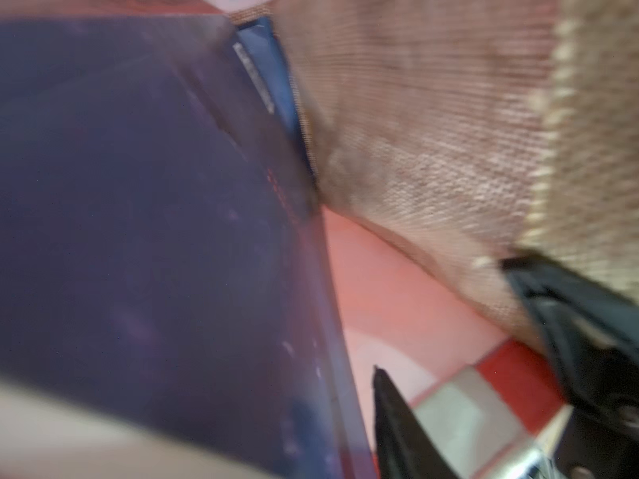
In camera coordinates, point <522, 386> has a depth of 12.0 cm.
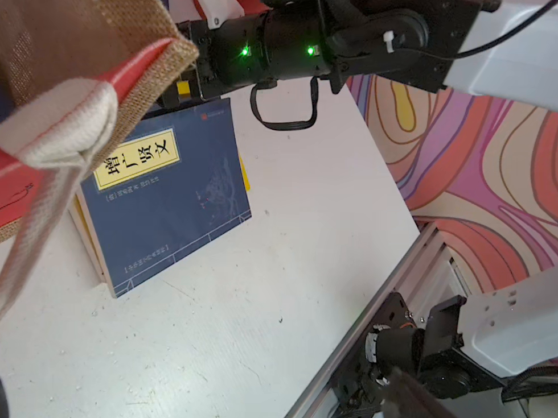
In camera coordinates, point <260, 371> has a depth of 43.4 cm.
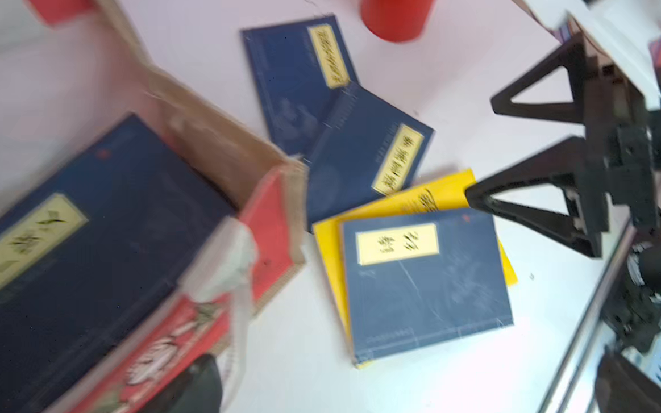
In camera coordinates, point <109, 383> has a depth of 20.8 cm.
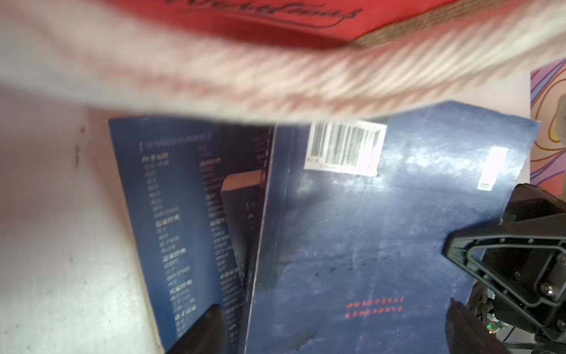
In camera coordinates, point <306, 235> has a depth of 14.5 cm.
